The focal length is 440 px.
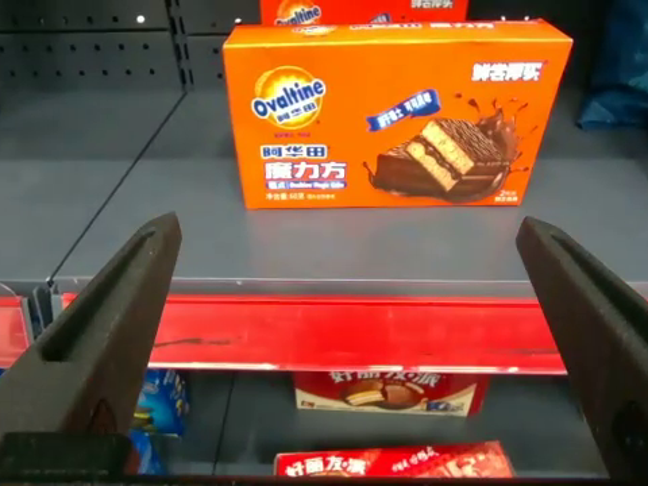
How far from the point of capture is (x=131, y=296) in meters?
0.09

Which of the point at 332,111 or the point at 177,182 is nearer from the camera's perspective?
the point at 332,111

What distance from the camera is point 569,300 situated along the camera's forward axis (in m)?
0.10

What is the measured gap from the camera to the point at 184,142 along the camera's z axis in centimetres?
36.9

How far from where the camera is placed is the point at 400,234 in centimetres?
27.1

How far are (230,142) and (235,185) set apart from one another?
7.1 cm

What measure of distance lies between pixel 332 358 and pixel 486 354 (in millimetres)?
82

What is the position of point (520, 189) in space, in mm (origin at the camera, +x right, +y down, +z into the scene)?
(128, -35, 289)

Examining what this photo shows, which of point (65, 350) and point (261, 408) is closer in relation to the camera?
point (65, 350)

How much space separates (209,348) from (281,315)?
44 millimetres

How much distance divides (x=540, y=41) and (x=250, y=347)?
222 millimetres

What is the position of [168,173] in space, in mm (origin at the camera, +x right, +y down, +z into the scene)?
(-117, -52, 328)

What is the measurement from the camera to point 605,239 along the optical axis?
0.26 meters

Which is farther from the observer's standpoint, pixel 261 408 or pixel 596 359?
pixel 261 408

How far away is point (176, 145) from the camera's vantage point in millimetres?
365

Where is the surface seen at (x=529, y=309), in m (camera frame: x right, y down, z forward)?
(0.106, 0.035, 0.229)

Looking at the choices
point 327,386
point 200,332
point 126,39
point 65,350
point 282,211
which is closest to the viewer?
point 65,350

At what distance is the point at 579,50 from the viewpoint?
439mm

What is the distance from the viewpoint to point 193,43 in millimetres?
439

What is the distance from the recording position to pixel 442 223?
28.1cm

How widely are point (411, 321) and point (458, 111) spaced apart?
123mm

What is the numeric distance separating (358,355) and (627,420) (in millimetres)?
164

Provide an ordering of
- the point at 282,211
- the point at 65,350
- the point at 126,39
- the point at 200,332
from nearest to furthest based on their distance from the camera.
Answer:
1. the point at 65,350
2. the point at 200,332
3. the point at 282,211
4. the point at 126,39
